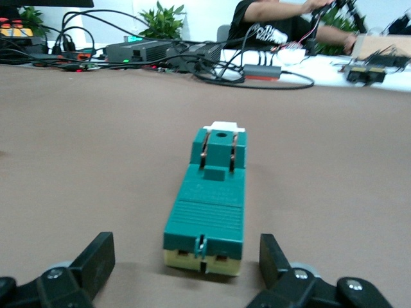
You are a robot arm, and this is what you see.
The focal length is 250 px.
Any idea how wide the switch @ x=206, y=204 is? I'd say 4.3 centimetres.
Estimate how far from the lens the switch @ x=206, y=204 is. That's 15.3 centimetres.
